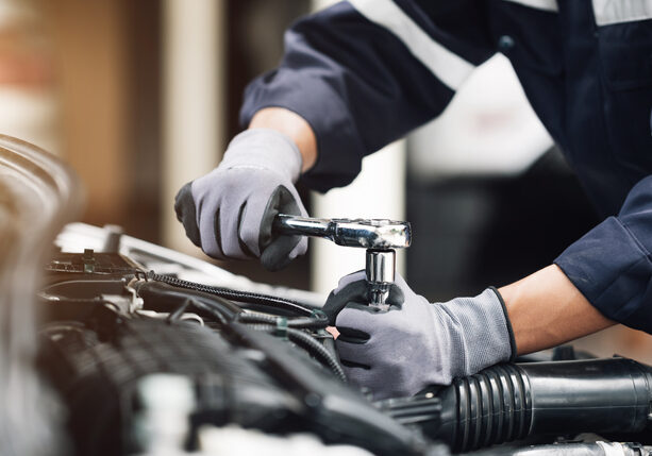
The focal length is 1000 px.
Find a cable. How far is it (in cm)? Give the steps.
Location: (236, 294)
Endpoints: (147, 275), (313, 311)
Span in pixels = sqrt((313 - 147)^2 + (311 - 275)^2) = 170 px
Real span: about 17.0 cm
Distance = focal length * real span / span in pixels = 1000 * 17.0 / 170 = 100.0 cm
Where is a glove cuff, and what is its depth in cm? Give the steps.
Location: (479, 333)
Endpoints: (478, 371), (484, 290)
Span in pixels = sqrt((484 - 478)^2 + (371 - 290)^2) = 81 px
Real span: about 8.3 cm
Distance = focal length * real span / span in pixels = 1000 * 8.3 / 81 = 102.5 cm
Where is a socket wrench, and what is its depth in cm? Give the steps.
Location: (357, 237)
Endpoints: (280, 214), (395, 259)
Span in pixels = sqrt((395 - 280)^2 + (259 - 214)^2) = 123 px
Real span: about 11.9 cm
Distance = focal length * real span / span in pixels = 1000 * 11.9 / 123 = 96.7 cm
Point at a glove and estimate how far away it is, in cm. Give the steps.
Location: (415, 337)
Endpoints: (340, 335), (513, 341)
Span in pixels = sqrt((513 - 340)^2 + (341 - 335)^2) = 173 px
Real span: about 17.0 cm
Distance = focal length * real span / span in pixels = 1000 * 17.0 / 173 = 98.3 cm
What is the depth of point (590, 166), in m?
1.429
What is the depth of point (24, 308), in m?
0.720
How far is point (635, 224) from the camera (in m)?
1.105
